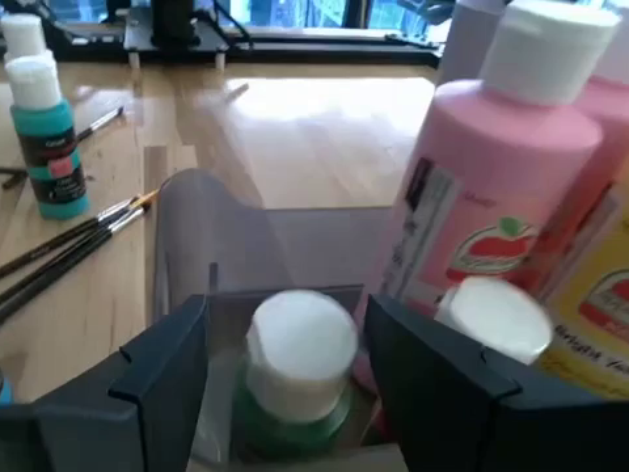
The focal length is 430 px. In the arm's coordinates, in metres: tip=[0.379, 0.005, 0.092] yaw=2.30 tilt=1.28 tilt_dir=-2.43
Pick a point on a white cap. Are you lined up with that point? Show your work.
White cap: at (294, 370)
Going straight down, the gripper lands at: (291, 328)
Gap right in the picture ≈ 0.000 m
Gap up in the picture ≈ -0.012 m
Picture right, in the arm's axes = (cos(yaw), sin(yaw)) = (cos(2.30), sin(2.30)) = (-0.666, 0.746)
Picture up, in the arm's axes = (-sin(yaw), cos(yaw)) = (-0.746, -0.666)
Move = gap right * picture right + gap up * picture up = 0.000 * (-0.666, 0.746) + (-0.012) * (-0.746, -0.666) = (0.009, 0.008) m
Goal = tip + move = (0.379, 0.005) + (0.009, 0.008) = (0.388, 0.013) m
Distance to move = sqrt(0.009^2 + 0.008^2) = 0.012 m
Lined up (within 0.02 m)? 0.012 < 0.02, so yes
